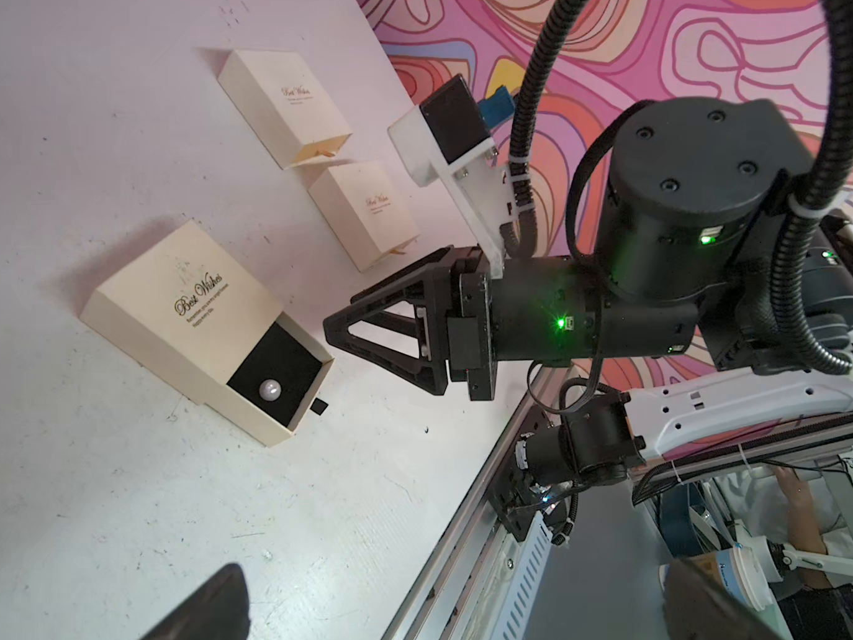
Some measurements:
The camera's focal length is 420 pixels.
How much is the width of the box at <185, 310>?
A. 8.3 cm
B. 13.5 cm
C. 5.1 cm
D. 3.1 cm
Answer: A
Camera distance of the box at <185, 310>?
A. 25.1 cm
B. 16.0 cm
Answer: A
